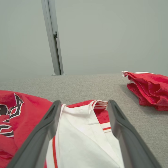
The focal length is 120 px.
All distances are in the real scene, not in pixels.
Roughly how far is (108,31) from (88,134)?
0.68 metres

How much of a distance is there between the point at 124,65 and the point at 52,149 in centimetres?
77.3

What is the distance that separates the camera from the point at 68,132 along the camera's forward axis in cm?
16.4

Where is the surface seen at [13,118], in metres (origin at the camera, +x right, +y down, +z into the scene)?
(-0.114, 0.056, 0.180)

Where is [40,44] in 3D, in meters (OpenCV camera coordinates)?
(-0.275, -0.245, 0.740)

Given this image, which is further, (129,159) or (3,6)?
(3,6)

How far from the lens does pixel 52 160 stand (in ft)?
0.45

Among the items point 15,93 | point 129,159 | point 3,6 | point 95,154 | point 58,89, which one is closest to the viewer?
point 129,159

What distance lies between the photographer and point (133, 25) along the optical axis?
708 mm

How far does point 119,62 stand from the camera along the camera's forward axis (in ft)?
2.64

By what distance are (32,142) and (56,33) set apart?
748 millimetres

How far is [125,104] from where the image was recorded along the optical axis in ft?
0.93

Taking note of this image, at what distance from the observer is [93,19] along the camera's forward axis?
68.8cm

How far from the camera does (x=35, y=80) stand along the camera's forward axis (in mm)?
425

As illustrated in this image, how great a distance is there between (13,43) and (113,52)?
63.5 cm

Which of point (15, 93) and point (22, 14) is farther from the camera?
point (22, 14)

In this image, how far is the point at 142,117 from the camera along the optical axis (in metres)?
0.24

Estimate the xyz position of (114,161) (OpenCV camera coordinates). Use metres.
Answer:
(0.039, 0.101, 0.142)

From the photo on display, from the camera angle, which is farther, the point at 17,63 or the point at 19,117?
the point at 17,63

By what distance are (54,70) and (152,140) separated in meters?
0.73

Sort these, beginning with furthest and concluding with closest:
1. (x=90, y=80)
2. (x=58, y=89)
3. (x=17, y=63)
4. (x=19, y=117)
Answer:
(x=17, y=63)
(x=90, y=80)
(x=58, y=89)
(x=19, y=117)

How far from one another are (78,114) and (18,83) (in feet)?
1.01

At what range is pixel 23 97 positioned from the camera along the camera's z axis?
217 mm
